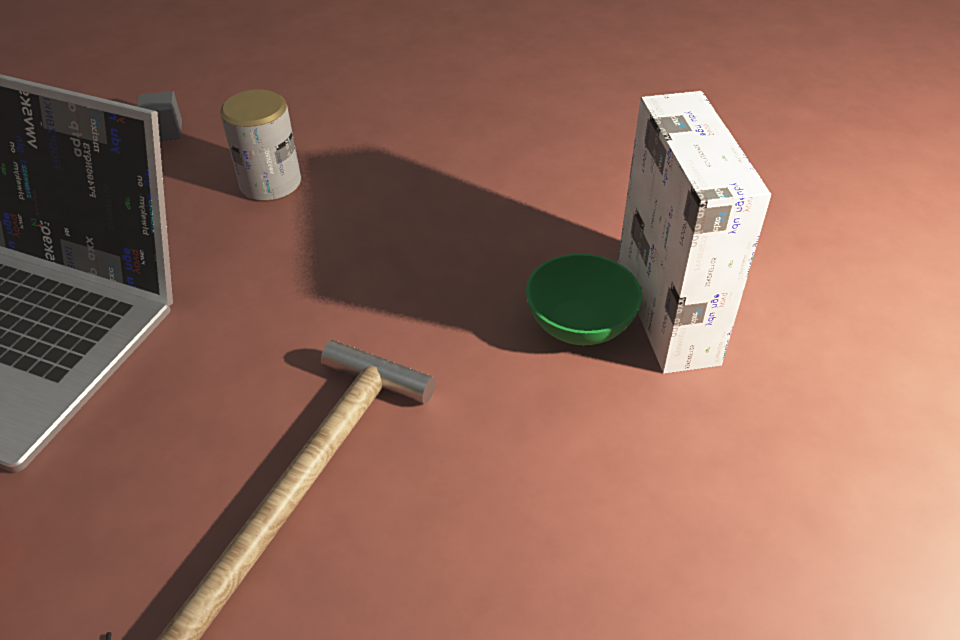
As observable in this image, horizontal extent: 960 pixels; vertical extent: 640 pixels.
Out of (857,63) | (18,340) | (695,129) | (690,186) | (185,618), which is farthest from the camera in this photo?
(857,63)

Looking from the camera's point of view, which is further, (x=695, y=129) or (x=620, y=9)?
(x=620, y=9)

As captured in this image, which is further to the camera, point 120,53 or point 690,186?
point 120,53

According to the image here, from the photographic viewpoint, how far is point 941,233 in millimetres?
963

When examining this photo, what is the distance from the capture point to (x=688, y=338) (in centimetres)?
78.9

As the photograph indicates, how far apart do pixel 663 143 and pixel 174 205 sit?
0.59m

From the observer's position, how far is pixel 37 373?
2.661 feet

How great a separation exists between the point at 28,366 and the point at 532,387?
0.48 metres

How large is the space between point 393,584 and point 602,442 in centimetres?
22.3

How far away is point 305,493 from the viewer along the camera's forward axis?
0.73 metres

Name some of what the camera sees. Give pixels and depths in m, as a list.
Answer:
- hammer (296, 480): 0.711 m
- bowl (583, 298): 0.886 m

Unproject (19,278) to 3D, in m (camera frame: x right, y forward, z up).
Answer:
(-0.487, 0.905, 0.044)

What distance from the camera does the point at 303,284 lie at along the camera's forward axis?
91.4 cm

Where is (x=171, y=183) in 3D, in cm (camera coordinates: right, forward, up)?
(-37.6, 104.3, 16.6)

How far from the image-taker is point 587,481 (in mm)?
736

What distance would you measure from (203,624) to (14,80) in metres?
0.55

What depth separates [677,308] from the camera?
0.76 metres

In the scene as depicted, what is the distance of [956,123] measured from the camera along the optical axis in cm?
111.9
